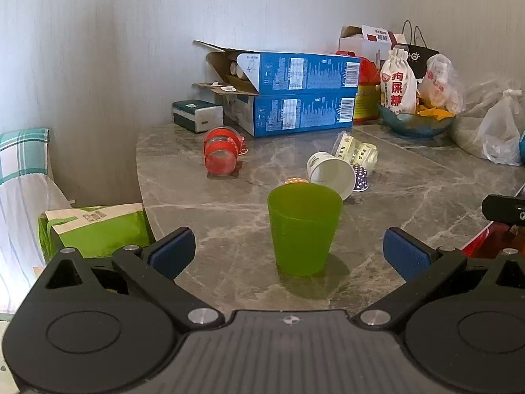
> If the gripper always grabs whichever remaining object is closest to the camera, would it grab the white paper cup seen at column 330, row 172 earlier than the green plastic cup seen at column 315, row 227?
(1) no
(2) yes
1
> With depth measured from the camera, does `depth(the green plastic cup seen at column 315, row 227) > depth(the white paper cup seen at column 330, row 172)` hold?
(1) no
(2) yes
1
